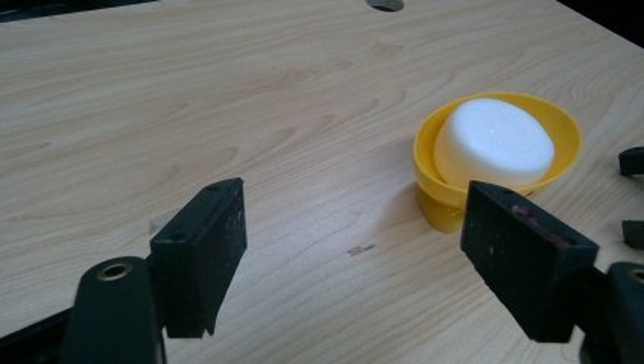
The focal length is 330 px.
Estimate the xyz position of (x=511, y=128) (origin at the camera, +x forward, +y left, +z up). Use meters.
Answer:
(0.198, -0.114, 0.033)

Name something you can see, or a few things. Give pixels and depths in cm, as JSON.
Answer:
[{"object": "white round block", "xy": [494, 141], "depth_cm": 19.0}]

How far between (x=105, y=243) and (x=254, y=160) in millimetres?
107

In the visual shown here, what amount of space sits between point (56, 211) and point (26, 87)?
13.3cm

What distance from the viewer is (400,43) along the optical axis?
0.360m

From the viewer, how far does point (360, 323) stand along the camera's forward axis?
0.607 ft

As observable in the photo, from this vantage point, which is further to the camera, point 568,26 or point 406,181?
point 568,26

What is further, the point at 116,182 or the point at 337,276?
the point at 116,182

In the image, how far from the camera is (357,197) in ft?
0.768

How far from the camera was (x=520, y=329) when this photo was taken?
0.191 metres

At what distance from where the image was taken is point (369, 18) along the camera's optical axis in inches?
15.09

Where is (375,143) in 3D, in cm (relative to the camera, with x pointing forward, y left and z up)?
(26.7, -4.3, 3.2)

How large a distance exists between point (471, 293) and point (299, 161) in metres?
0.145

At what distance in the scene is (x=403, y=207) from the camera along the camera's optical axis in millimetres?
234

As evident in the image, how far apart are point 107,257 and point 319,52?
10.10 inches

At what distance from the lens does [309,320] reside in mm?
183

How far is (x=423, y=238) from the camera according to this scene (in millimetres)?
220

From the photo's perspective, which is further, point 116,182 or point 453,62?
point 453,62
